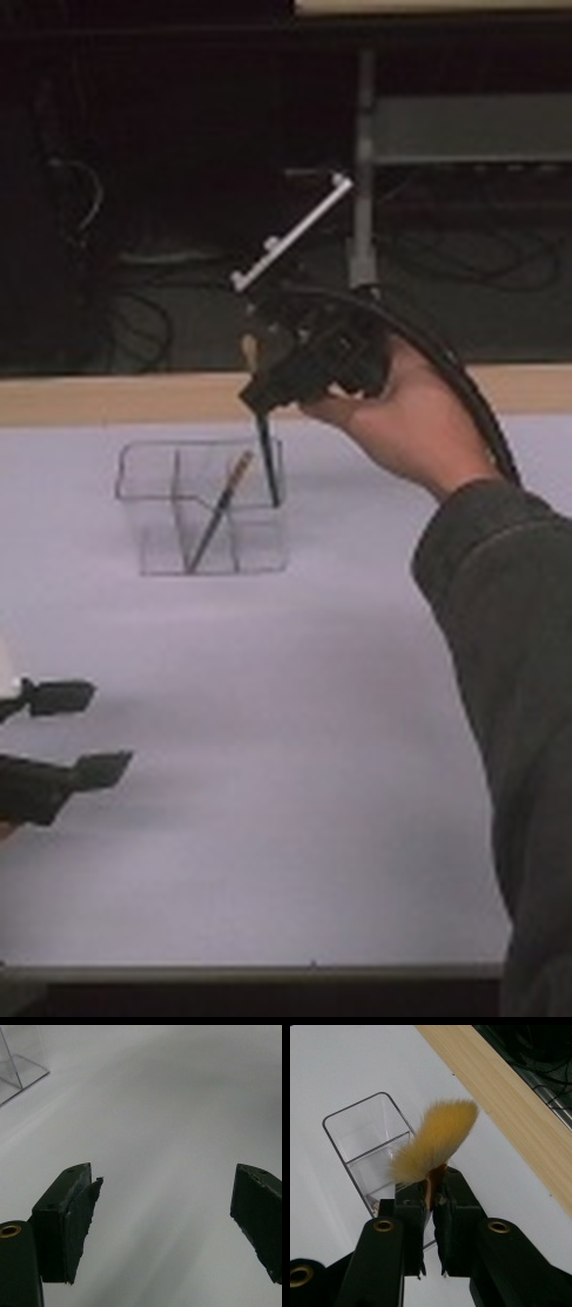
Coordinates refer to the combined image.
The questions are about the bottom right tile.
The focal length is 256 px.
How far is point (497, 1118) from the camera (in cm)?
36.0
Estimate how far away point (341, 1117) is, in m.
0.215
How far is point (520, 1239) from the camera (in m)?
0.064
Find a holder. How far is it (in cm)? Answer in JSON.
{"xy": [357, 1127], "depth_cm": 23.6}
